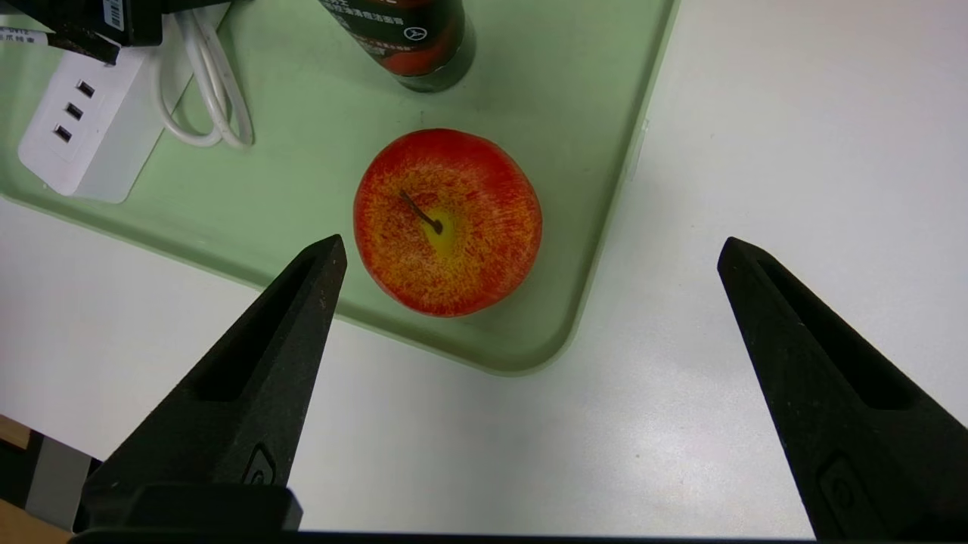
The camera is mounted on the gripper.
how wide the apple located at [445, 206] is in cm? Tell me briefly. The apple located at [445, 206] has a width of 7.4 cm.
Pick the nearer of the apple located at [445, 206] and the green tray located at [227, 208]. Use a full sentence. Looking at the apple located at [445, 206] and the green tray located at [227, 208], what sits nearer the lens is the apple.
